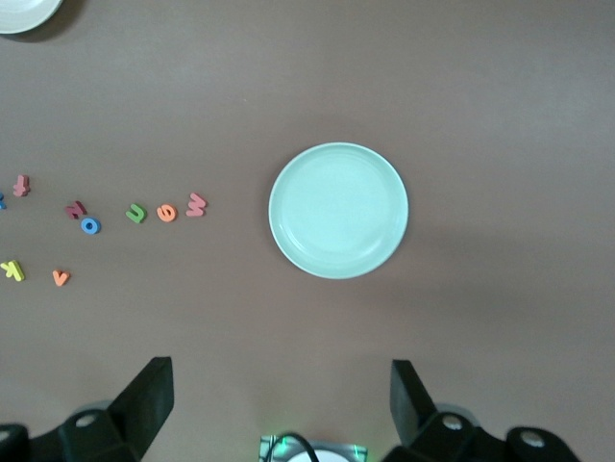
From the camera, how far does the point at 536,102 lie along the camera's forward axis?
508 millimetres

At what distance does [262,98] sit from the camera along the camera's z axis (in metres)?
0.516

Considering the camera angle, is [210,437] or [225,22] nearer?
[225,22]

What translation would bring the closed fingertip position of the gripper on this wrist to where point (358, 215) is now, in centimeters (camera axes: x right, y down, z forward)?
(8.4, -8.6, 39.0)

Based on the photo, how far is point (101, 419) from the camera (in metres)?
0.106

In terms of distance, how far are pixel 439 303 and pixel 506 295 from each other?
0.348ft

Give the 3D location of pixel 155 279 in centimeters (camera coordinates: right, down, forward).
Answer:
(-24.8, 7.5, 59.5)

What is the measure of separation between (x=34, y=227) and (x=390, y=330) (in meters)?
0.588

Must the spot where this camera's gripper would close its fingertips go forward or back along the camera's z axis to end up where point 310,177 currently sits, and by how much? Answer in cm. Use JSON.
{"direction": "forward", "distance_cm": 37.6}

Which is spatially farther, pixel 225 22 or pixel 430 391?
pixel 430 391

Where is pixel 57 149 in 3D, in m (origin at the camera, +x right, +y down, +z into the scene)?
(-0.372, -0.122, 0.542)

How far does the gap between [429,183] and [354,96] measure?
0.538 feet

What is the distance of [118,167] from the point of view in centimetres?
54.7

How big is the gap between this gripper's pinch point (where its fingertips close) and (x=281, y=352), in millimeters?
483

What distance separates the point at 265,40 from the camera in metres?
0.496

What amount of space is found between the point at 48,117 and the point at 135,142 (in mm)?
129

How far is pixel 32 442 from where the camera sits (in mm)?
105

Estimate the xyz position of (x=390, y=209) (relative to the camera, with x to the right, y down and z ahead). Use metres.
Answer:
(0.118, -0.034, 0.545)

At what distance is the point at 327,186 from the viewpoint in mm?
543

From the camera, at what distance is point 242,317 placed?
1.996 ft

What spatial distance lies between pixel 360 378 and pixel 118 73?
600 millimetres

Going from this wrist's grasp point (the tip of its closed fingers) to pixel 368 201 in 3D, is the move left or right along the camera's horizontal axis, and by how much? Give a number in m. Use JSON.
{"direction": "right", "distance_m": 0.097}

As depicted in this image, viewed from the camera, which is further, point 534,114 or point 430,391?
point 430,391

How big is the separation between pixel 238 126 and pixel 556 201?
0.477 m

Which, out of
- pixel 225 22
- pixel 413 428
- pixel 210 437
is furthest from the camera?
pixel 210 437

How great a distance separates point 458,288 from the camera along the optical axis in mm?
585

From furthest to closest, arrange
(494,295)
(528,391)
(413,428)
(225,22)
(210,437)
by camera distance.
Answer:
(210,437), (528,391), (494,295), (225,22), (413,428)
